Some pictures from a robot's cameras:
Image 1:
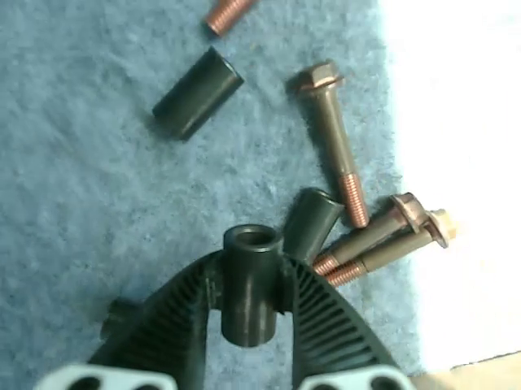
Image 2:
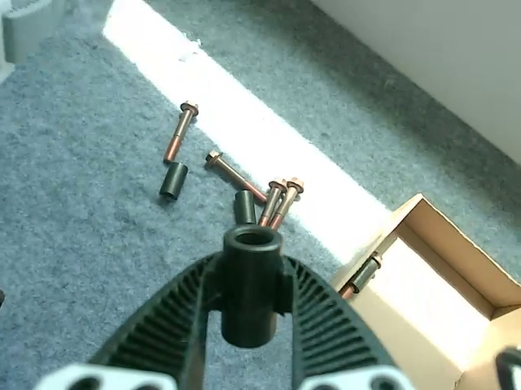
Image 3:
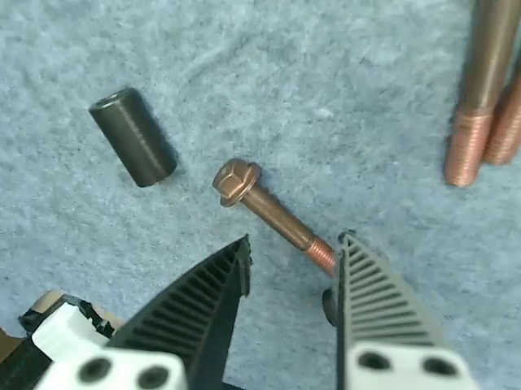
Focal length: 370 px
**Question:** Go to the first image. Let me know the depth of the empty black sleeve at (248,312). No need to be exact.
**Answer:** 115 millimetres

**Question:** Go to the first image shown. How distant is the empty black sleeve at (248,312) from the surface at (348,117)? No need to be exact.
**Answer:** 94 millimetres

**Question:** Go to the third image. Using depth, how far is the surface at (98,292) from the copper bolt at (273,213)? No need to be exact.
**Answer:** 141 millimetres

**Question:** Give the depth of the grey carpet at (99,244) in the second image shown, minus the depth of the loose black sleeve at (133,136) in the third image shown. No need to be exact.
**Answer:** 186 millimetres

